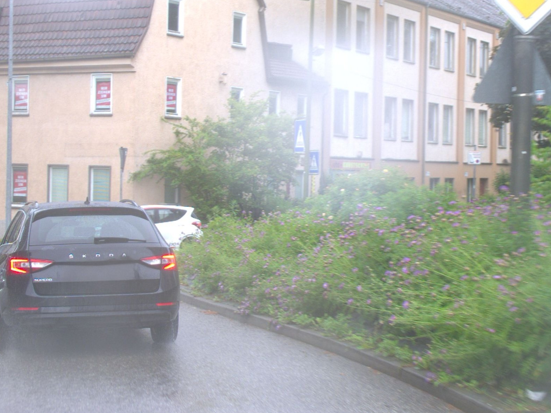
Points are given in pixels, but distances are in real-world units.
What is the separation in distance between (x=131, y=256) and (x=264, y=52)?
34.4 m

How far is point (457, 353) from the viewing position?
8449 mm

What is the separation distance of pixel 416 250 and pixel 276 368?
1656 millimetres

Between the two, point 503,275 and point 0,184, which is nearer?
point 503,275

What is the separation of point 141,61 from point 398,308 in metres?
29.9

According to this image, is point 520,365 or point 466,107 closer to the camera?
point 520,365

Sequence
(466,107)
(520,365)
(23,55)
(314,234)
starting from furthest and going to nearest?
1. (466,107)
2. (23,55)
3. (314,234)
4. (520,365)

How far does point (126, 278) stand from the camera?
35.3 feet

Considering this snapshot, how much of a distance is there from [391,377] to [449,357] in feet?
3.95

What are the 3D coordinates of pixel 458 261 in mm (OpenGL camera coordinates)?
(1428, -426, -9364)

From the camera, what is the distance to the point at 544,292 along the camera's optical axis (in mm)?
7681

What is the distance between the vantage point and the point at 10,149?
4171cm

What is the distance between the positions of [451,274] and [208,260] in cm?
968

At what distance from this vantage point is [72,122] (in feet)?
132

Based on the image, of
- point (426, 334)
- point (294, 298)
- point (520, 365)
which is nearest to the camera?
point (520, 365)

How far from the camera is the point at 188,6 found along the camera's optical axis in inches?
1727

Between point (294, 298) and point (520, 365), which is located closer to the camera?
point (520, 365)

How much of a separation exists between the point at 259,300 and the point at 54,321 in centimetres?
409

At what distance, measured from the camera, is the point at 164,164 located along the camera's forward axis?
128ft

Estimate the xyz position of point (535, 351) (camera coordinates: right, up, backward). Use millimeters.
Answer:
(1652, -914, -7644)

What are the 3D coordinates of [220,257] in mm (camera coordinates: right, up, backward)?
(-834, -774, -18175)

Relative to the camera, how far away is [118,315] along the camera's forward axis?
1072cm

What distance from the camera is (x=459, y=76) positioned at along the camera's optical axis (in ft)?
200
